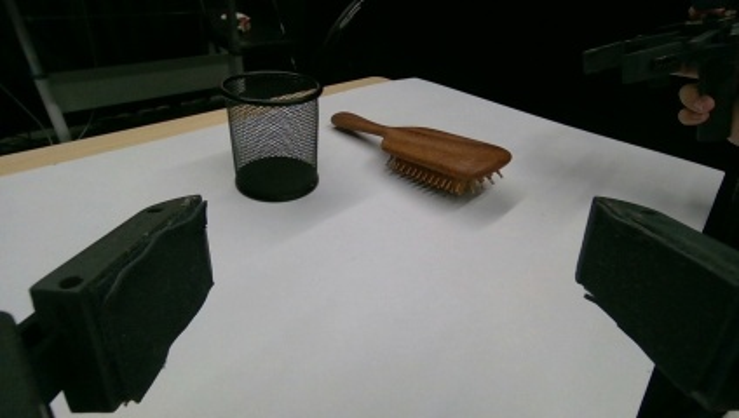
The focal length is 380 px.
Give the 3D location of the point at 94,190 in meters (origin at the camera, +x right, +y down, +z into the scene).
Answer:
(-0.255, -0.017, 0.349)

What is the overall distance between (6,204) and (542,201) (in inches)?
19.76

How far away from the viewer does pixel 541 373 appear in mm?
231

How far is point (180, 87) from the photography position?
1.66m

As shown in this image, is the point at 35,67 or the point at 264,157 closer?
the point at 264,157

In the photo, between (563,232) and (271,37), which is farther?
(271,37)

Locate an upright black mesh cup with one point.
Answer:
[271,133]

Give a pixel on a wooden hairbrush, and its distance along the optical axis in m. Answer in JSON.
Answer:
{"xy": [433, 155], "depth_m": 0.380}

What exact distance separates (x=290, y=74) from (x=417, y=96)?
329 millimetres

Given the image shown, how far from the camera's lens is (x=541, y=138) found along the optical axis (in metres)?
0.55

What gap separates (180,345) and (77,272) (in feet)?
0.64

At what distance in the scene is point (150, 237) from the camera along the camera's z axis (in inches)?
2.80

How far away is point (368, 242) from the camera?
1.051 ft

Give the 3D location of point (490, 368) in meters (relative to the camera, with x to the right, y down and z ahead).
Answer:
(0.074, 0.098, 0.231)

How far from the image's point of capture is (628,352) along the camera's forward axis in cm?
24.8

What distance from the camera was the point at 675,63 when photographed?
30.9 centimetres

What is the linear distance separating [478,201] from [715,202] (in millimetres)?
312

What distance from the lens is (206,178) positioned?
0.38 meters

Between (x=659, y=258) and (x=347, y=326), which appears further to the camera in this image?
(x=347, y=326)
